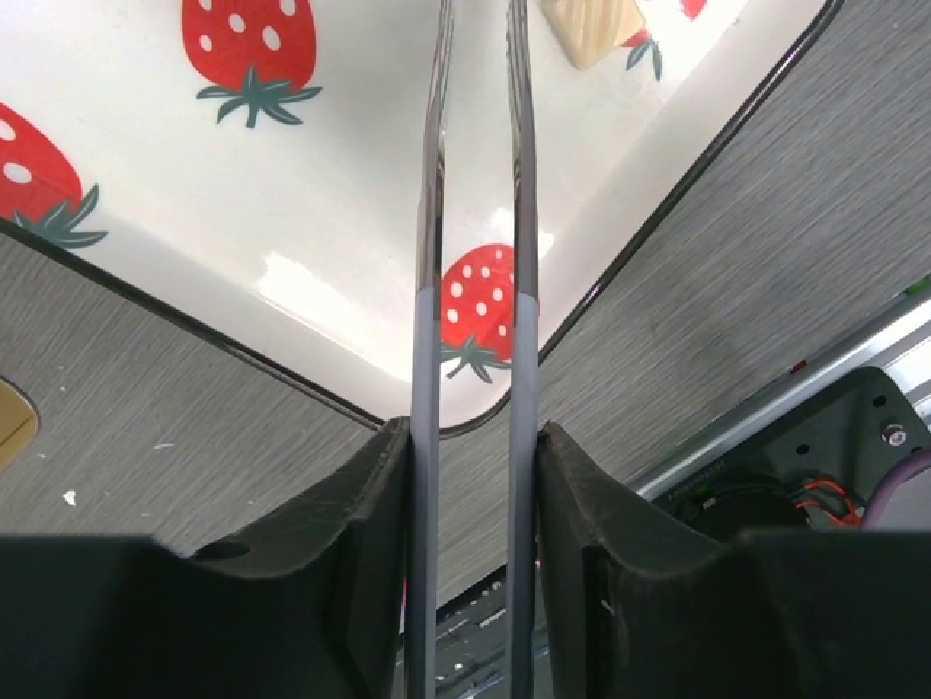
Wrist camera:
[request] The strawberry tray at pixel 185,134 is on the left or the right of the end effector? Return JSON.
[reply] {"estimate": "left"}
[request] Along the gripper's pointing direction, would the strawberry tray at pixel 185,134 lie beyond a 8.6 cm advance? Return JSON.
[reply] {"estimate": true}
